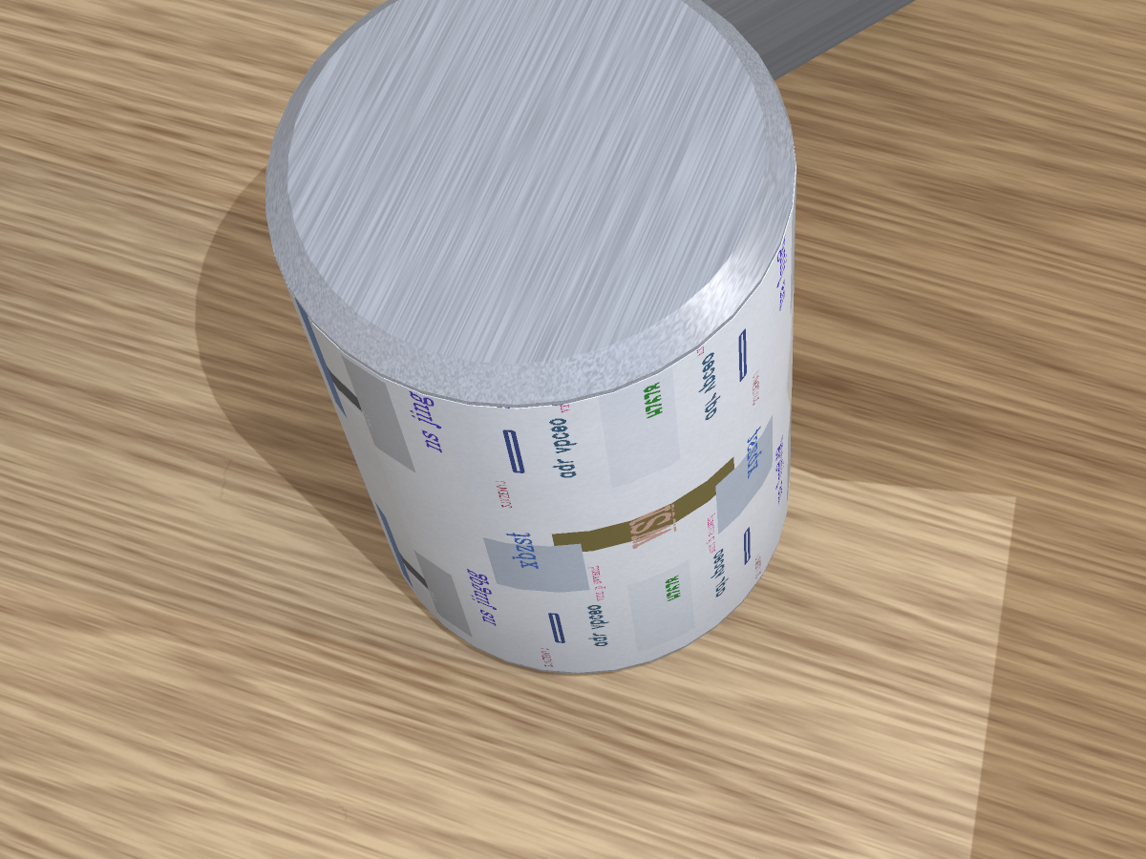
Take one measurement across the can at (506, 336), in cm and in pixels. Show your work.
Actual size: about 7.3 cm
Endpoints: (307, 336), (792, 336)
Apparent size = 792 - 307 = 485 px
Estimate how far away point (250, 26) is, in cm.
44.4
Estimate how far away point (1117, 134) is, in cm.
41.5
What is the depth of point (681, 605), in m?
0.353
